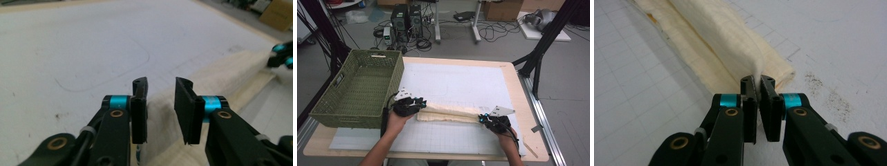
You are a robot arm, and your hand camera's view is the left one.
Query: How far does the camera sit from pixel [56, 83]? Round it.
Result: about 18cm
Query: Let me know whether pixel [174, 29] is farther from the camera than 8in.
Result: yes
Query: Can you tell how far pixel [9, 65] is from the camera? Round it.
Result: about 19cm
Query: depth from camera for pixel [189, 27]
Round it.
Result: about 36cm
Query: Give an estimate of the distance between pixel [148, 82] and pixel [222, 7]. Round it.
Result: about 312cm
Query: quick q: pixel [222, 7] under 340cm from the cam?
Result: yes
